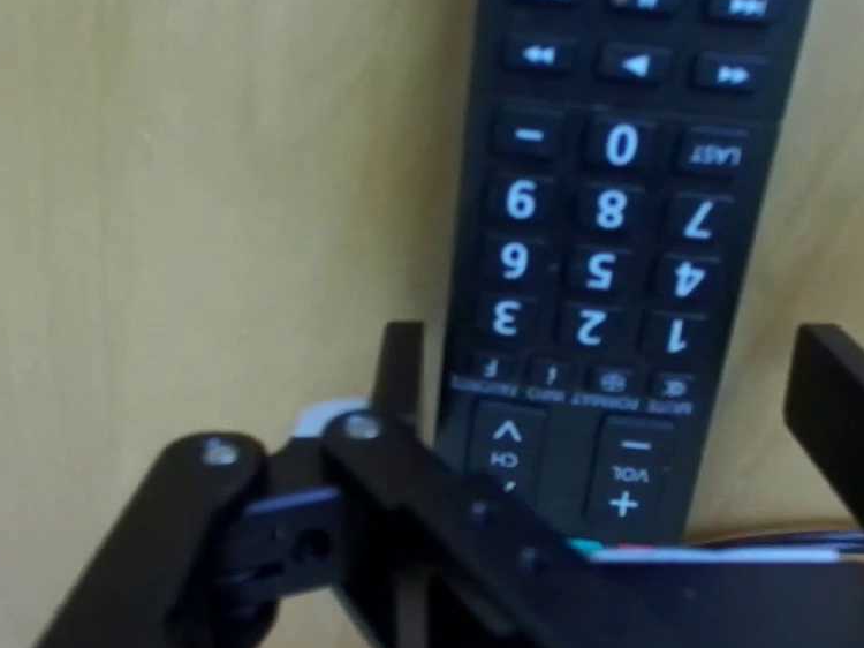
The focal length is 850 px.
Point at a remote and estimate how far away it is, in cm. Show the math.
Position in the image: (614, 179)
Endpoints: (461, 177), (760, 208)
Span in pixels = sqrt((760 - 461)^2 + (208 - 177)^2) = 301 px
Real span ≈ 4.9 cm
Depth = focal length * real span / span in pixels = 850 * 4.9 / 301 = 13.8 cm
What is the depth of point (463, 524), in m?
0.092
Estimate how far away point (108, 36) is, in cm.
15.8
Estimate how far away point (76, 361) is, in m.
0.187
